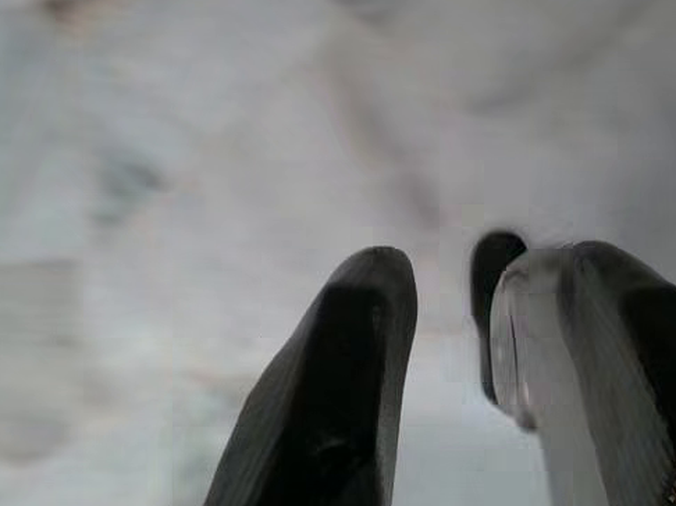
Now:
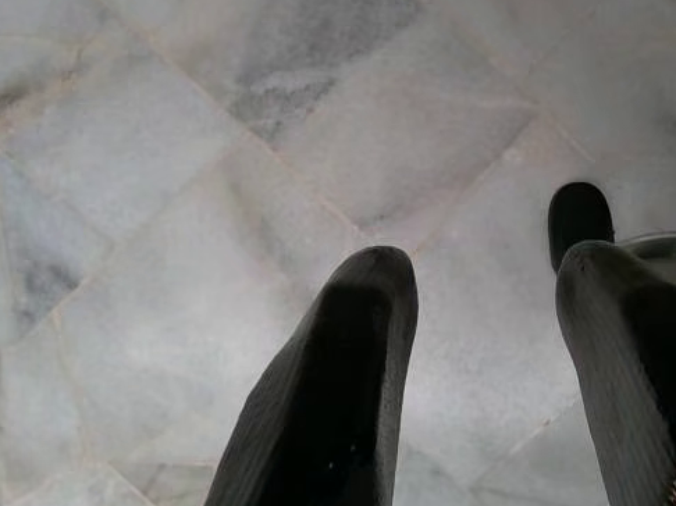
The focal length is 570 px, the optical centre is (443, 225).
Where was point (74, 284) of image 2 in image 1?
[161, 184]
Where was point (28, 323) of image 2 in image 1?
[109, 227]
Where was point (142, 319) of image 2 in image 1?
[235, 217]
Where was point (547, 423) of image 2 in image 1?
hidden
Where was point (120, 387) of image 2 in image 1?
[210, 292]
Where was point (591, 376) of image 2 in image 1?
on the gripper
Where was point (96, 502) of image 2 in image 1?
[182, 419]
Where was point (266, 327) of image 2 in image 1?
[371, 220]
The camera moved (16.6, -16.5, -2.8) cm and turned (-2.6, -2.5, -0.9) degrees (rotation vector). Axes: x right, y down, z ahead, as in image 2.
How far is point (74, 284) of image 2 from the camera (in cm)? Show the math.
Match in image 1: (161, 184)
Lens distortion: small
Corrected for the turn = (161, 184) rotated by (2.6, 2.5, 0.9) degrees = (191, 155)
Parallax in y = 155 - 284 = -129 px
Pixels from centre = 155 - 225 = -70 px
Depth = (focal length · move down - pixels from centre · move ahead) / parallax = (570 · (-16.5) - (-70) · (-2.8)) / (-129) = (-9405 - 196) / (-129) = -9601 / (-129) = 74.4 cm
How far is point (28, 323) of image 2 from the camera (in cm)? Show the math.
Match in image 1: (109, 227)
Lens distortion: small
Corrected for the turn = (109, 227) rotated by (2.6, 2.5, 0.9) degrees = (141, 196)
Parallax in y = 196 - 323 = -127 px
Pixels from centre = 196 - 225 = -29 px
Depth = (focal length · move down - pixels from centre · move ahead) / parallax = (570 · (-16.5) - (-29) · (-2.8)) / (-127) = (-9405 - 81.2) / (-127) = -9486.2 / (-127) = 74.7 cm
